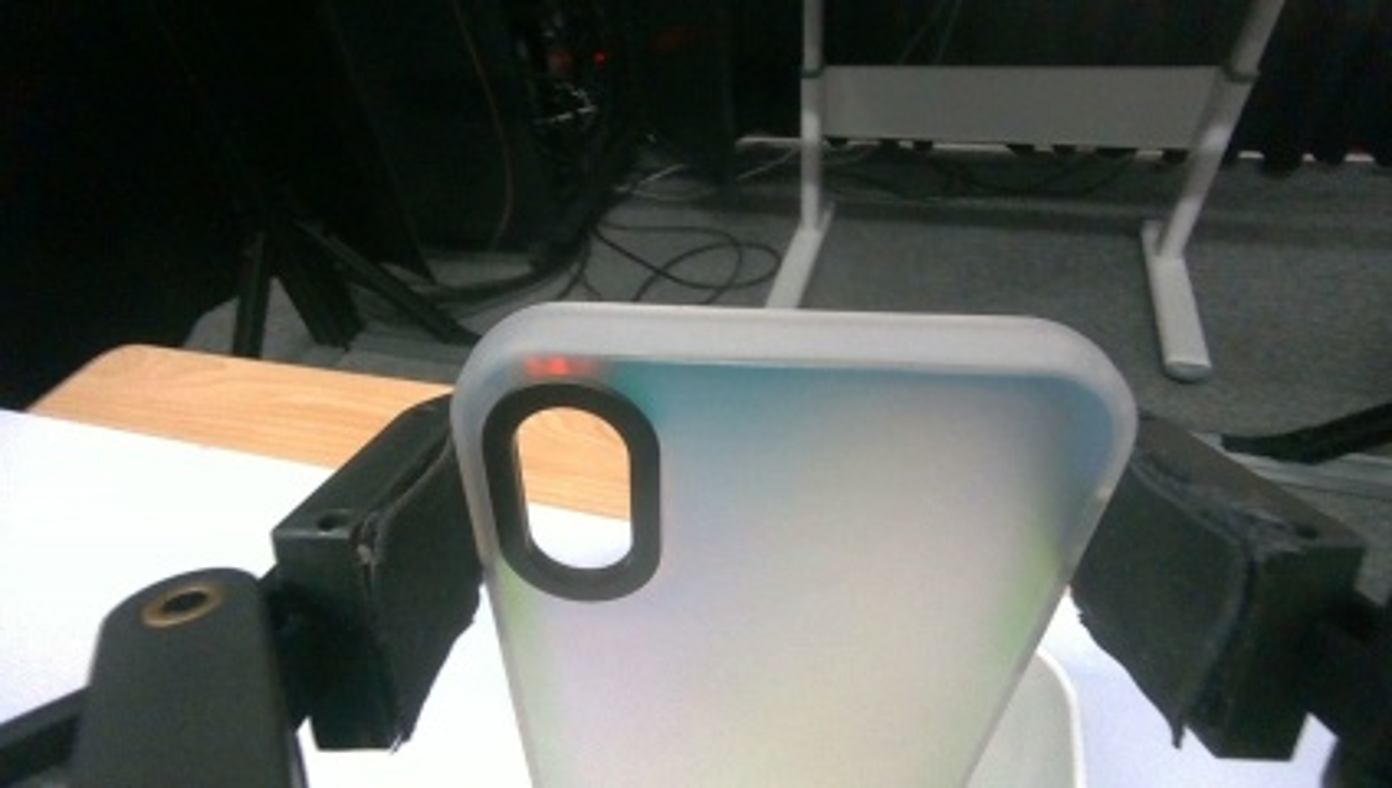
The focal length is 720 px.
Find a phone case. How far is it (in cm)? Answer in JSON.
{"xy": [789, 556], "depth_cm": 7.7}
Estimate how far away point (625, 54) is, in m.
1.853
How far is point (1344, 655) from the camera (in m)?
0.063
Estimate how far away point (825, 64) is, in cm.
144.6
